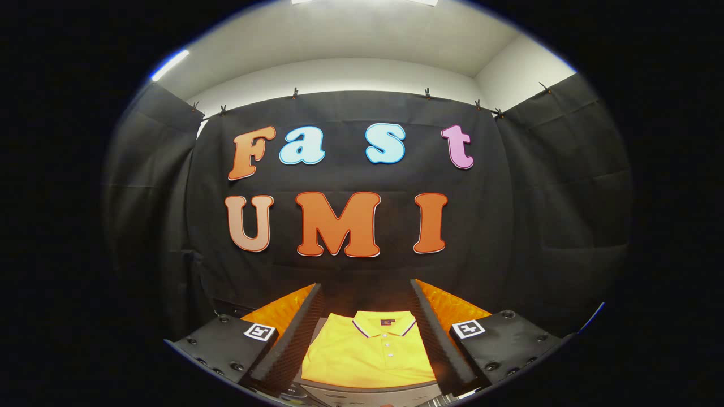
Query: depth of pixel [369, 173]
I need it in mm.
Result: Roughly 856 mm from the viewpoint.
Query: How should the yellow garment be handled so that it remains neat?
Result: Lift it gently, supporting it from beneath.
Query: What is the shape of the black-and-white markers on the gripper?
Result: Square
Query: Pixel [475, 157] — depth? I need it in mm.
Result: Around 925 mm.
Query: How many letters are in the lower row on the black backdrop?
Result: There are three letters in the lower row.
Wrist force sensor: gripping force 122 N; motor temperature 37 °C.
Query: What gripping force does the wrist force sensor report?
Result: 122 N
